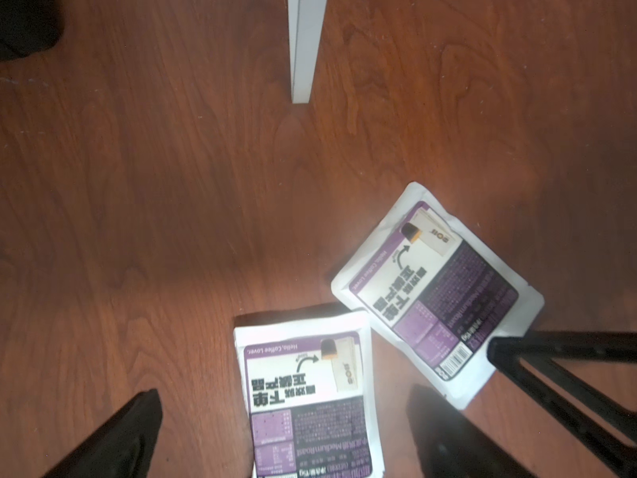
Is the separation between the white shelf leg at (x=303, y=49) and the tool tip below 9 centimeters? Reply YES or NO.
NO
